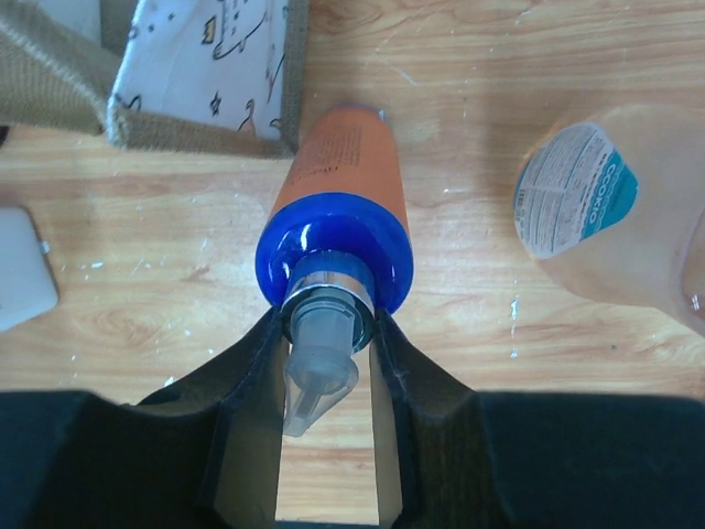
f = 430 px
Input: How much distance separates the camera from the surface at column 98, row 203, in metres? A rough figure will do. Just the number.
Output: 0.29
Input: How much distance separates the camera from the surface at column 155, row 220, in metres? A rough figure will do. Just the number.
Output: 0.29
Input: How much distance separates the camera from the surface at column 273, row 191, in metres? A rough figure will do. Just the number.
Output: 0.28
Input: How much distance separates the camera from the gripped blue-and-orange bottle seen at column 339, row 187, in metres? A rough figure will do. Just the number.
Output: 0.15
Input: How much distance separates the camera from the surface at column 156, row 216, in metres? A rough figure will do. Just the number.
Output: 0.29
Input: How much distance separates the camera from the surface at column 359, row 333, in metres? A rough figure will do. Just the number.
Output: 0.13
